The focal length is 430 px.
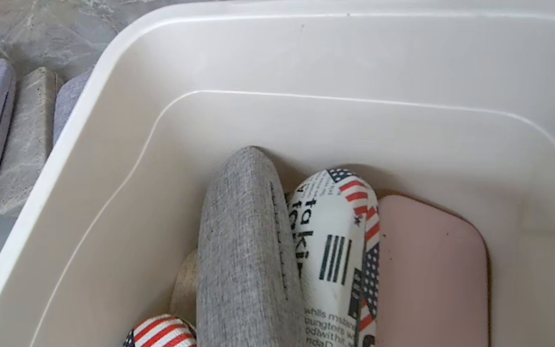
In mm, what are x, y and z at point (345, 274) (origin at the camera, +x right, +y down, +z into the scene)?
(30, 47, 231)

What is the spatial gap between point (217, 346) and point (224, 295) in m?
0.02

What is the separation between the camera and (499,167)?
24.6 centimetres

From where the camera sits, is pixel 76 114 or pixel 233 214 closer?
pixel 76 114

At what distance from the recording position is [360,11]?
0.20 metres

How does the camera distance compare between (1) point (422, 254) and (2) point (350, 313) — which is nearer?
(2) point (350, 313)

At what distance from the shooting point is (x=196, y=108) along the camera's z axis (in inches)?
10.47

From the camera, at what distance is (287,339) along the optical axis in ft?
0.66

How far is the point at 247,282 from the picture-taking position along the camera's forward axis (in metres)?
0.21

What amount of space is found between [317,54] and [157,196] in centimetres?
12.5

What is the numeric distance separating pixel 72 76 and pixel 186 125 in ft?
0.96

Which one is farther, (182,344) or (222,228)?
(222,228)

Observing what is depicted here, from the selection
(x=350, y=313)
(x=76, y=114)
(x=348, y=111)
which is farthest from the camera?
(x=348, y=111)

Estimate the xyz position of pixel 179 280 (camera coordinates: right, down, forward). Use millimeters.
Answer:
(-70, 70, 295)

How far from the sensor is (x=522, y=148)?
0.23m

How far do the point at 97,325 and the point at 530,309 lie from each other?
0.21 meters

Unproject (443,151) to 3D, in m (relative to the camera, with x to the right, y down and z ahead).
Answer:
(0.082, -0.011, 0.254)

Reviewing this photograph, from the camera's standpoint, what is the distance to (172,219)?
28.4 centimetres

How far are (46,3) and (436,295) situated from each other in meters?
0.60

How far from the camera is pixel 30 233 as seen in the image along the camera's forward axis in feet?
0.57

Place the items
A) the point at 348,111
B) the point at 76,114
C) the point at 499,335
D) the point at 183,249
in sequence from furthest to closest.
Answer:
the point at 183,249, the point at 499,335, the point at 348,111, the point at 76,114

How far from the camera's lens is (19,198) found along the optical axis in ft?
1.21

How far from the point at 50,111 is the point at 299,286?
1.080 feet
